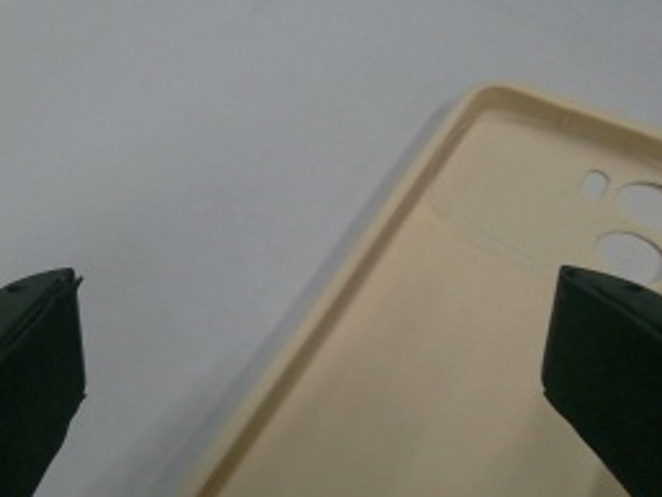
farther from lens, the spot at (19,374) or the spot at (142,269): spot at (142,269)
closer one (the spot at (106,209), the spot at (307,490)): spot at (307,490)
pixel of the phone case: (426,390)
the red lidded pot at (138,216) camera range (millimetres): Not in view
